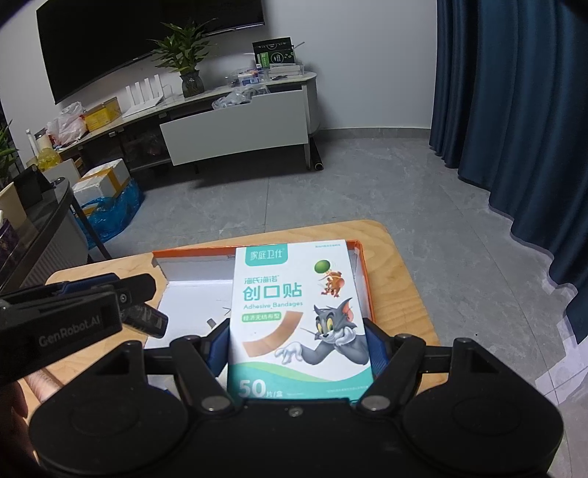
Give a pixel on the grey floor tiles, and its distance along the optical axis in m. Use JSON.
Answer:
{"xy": [367, 176], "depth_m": 1.187}

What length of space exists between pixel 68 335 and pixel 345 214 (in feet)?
3.246

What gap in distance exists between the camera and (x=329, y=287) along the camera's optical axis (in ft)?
0.448

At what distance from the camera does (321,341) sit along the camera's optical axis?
11.9 centimetres

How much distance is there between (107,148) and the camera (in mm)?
1080

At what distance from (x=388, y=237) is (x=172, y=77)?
4.841 ft

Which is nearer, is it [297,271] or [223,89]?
[297,271]

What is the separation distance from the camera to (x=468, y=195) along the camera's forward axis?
3.397ft

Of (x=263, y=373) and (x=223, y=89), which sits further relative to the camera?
(x=223, y=89)

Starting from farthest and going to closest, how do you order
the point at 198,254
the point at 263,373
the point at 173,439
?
the point at 198,254 → the point at 263,373 → the point at 173,439

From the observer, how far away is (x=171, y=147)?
100.9cm

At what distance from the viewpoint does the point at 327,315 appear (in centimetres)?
12.7

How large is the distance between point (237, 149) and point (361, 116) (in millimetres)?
806

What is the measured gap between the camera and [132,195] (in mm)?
1156

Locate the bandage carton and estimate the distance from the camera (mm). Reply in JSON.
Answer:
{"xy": [298, 316], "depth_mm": 127}

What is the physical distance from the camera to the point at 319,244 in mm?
155

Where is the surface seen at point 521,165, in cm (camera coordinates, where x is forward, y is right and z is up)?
(73.9, 86.6, 35.9)

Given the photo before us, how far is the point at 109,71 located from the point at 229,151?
983 mm

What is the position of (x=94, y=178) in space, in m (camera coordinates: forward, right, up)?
(0.975, -0.935, 0.375)
